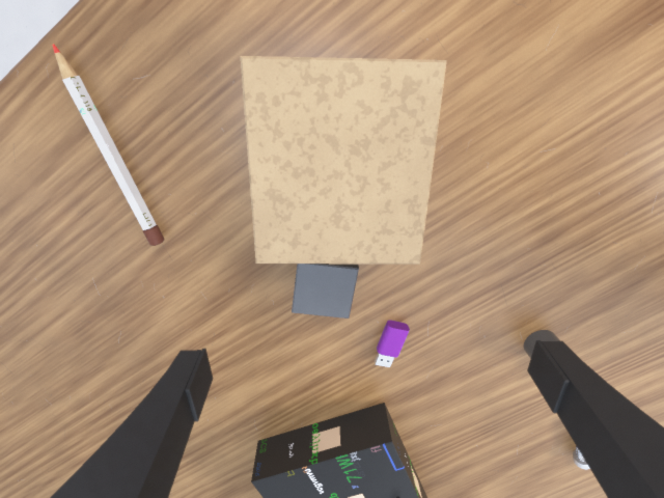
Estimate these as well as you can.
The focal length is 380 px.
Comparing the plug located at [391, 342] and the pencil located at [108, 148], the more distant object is the plug.
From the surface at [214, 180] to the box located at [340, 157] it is 0.113 metres.
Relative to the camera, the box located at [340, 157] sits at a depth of 0.146 metres.
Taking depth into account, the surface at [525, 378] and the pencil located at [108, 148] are 0.338 metres apart.
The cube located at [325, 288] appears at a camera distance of 0.223 metres.
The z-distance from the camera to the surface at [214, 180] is 0.229 metres.
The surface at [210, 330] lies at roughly 0.276 metres from the camera.
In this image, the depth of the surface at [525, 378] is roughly 0.306 metres.
